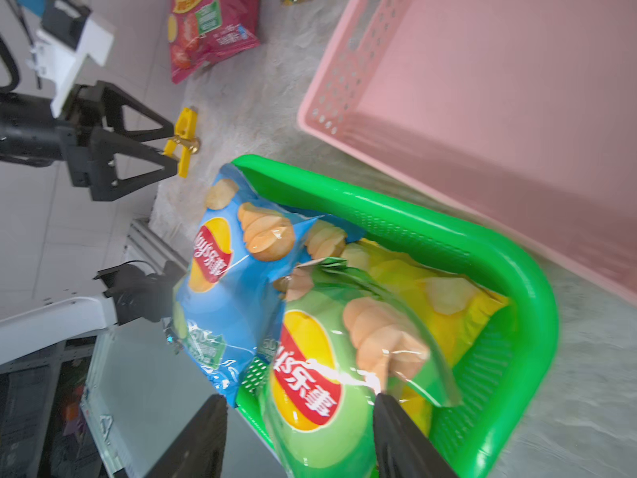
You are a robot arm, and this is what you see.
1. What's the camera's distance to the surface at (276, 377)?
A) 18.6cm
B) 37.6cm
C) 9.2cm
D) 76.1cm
A)
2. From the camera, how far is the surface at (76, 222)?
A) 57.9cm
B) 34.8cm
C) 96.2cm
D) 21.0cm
A)
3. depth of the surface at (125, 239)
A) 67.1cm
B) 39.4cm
A)
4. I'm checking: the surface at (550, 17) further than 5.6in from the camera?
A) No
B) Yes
B)
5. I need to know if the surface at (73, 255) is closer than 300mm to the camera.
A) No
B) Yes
A)
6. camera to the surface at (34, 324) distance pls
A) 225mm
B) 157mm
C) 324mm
C)
